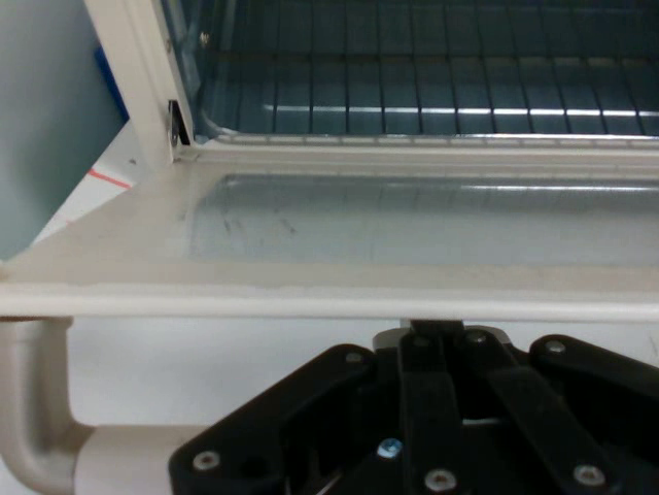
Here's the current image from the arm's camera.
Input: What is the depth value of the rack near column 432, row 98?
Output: roughly 16.9 in
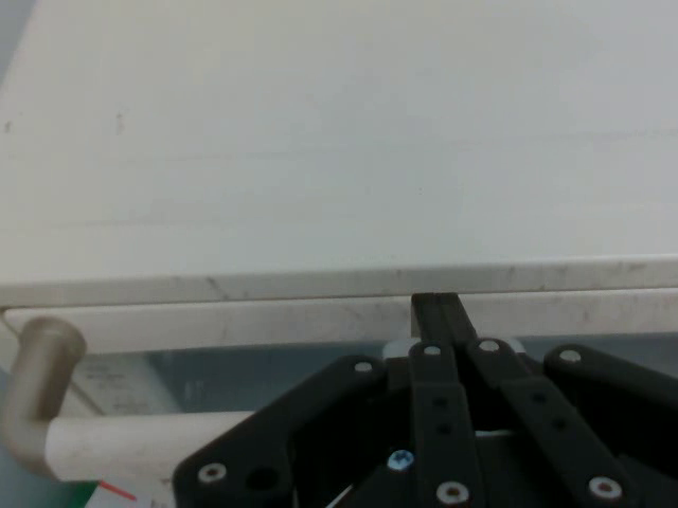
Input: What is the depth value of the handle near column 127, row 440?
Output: roughly 7.5 in
